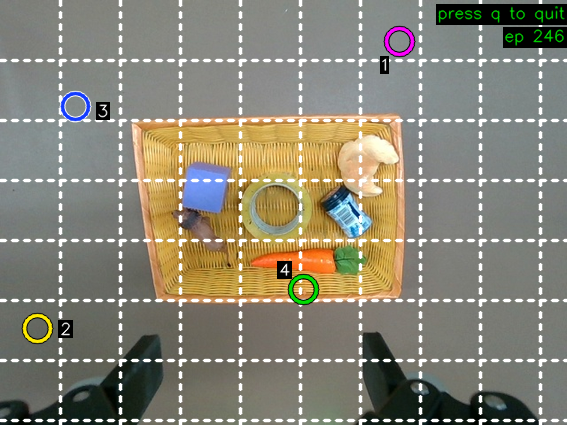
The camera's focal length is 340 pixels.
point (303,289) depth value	56 cm
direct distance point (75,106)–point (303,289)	48 cm
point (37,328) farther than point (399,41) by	10 cm
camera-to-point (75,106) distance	56 cm
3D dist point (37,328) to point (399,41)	81 cm
